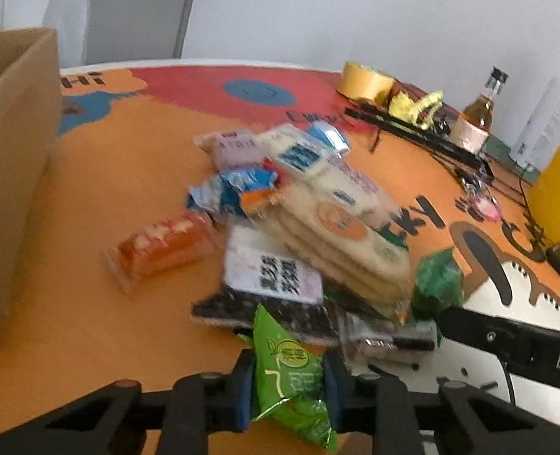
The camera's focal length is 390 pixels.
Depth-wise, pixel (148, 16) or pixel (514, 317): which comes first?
pixel (514, 317)
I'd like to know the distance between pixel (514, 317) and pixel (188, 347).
24.8 cm
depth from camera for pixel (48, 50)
20.0 cm
